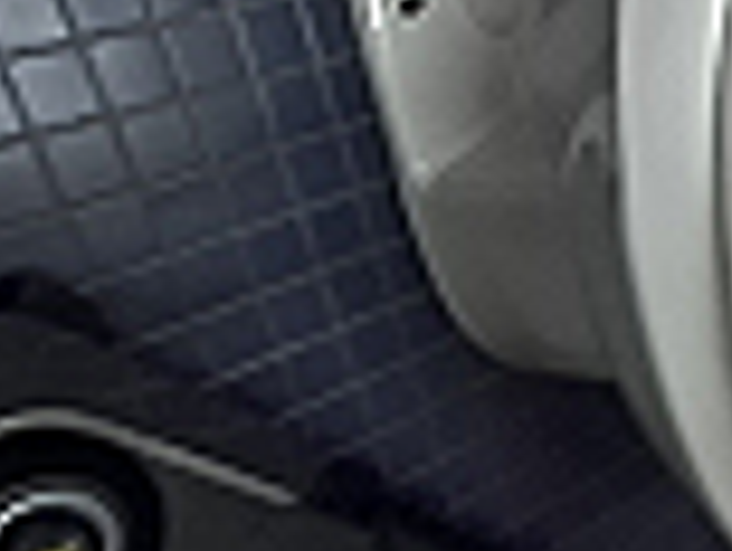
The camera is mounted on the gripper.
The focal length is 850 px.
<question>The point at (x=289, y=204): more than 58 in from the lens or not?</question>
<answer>no</answer>
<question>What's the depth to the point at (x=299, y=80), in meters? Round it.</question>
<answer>0.70 m</answer>
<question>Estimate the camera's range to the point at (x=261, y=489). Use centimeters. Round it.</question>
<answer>43 cm</answer>
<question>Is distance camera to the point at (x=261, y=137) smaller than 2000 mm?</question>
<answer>yes</answer>
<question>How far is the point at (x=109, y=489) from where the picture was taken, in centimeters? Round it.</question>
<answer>39 cm</answer>
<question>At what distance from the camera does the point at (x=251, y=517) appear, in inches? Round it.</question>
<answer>17 in</answer>
